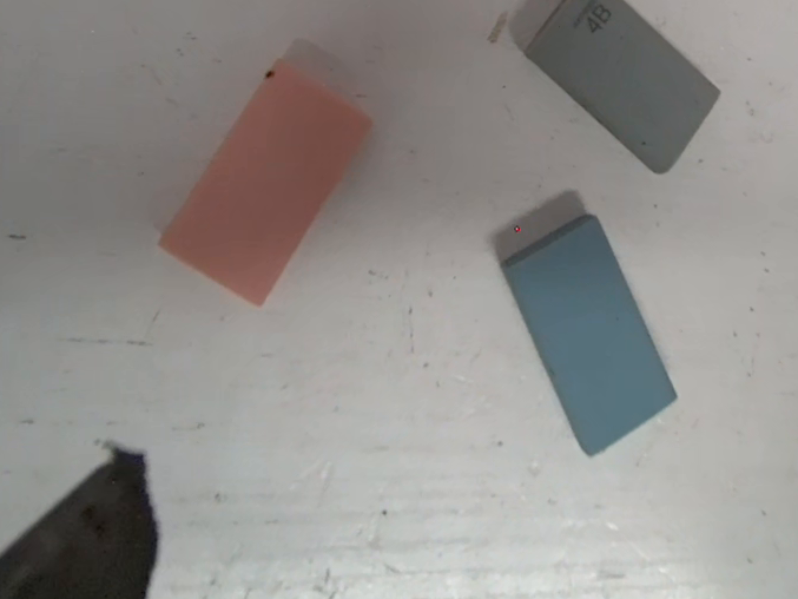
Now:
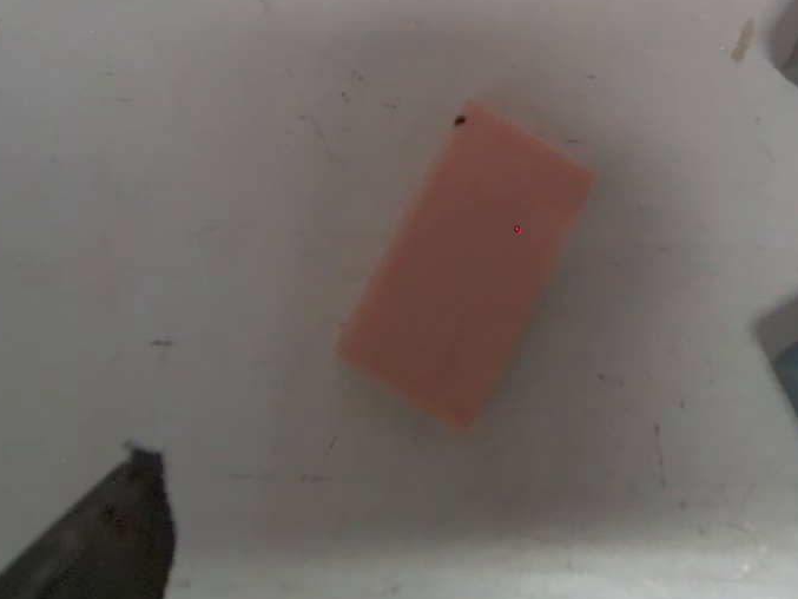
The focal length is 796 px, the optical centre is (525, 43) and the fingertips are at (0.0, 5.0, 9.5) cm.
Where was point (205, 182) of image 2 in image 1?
[59, 113]
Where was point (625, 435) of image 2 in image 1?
[385, 315]
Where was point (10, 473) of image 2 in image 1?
out of view
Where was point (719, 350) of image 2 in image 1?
[462, 255]
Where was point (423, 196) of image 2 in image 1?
[236, 131]
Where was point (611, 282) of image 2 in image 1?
[382, 203]
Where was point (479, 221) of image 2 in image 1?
[279, 151]
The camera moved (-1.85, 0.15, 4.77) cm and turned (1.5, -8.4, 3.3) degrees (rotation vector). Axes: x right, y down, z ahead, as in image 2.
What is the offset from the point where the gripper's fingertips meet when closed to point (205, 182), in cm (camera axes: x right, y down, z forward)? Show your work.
Same point in image 1: (59, 113)
Lens distortion: small, but non-square pixels can throw off triangulation
Estimated depth ≈ 13.7 cm
Right of the camera ≈ -5.5 cm
Down from the camera ≈ 2.2 cm
Offset = (right, down, depth) − fingertips = (-5.5, 2.2, 13.7) − (0.0, 5.0, 9.5) = (-5.5, -2.8, 4.2) cm
Between the fingers? no
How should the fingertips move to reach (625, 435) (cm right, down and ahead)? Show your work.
Same point in image 1: (385, 315)
Lens distortion: small
Corrected for the turn = (385, 315) rotated by (-1.5, 8.4, -3.3) degrees = (519, 339)
Parallax in x = 519 − 625 = -106 px
Pixels from centre = 519 − 525 = -6 px
Depth = (focal length × move right − pixels from centre × move ahead) / parallax = (796 × (-1.85) − (-6) × 4.77) / (-106) = (-1472.6 − (-28.62)) / (-106) = -1443.98 / (-106) = 13.6 cm
Right of the camera ≈ 1.7 cm
Down from the camera ≈ 6.3 cm
Offset = (right, down, depth) − fingertips = (1.7, 6.3, 13.6) − (0.0, 5.0, 9.5) = (1.7, 1.3, 4.1) cm
Between the fingers? no
